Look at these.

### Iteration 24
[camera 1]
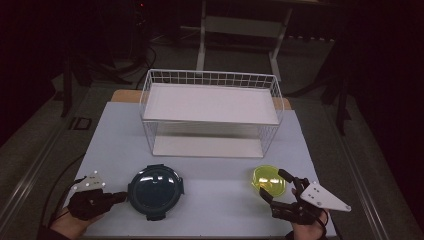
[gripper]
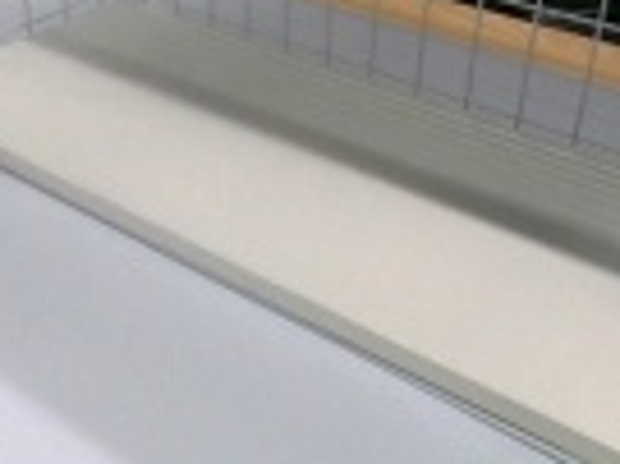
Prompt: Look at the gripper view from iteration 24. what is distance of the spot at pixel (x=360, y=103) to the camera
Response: 454 mm

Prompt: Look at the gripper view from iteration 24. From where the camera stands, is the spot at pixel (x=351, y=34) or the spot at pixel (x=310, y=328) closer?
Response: the spot at pixel (x=310, y=328)


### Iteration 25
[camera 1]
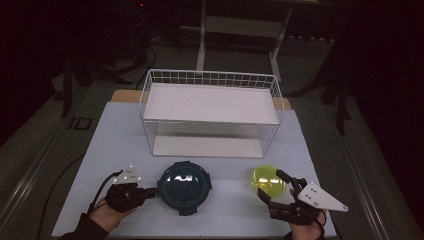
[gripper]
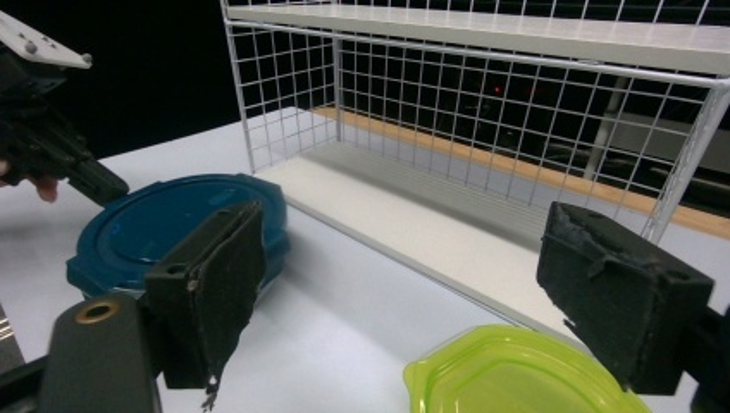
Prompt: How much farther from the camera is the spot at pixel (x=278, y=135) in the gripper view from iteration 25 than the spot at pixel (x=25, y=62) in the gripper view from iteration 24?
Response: 141 mm

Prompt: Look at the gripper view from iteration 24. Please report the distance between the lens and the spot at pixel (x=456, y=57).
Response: 513 mm

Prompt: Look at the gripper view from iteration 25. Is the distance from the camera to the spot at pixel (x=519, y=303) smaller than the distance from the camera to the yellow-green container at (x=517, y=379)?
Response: no

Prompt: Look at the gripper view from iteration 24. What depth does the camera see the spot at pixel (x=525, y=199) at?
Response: 392 mm

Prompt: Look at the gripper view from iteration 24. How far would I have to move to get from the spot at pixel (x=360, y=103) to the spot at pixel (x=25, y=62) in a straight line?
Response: 165 mm

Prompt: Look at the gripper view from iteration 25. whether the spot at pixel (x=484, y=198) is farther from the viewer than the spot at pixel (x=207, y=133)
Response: no

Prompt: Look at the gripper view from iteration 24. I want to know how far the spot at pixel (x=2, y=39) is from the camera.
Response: 524 mm

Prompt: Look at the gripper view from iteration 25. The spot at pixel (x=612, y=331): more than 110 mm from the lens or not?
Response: no

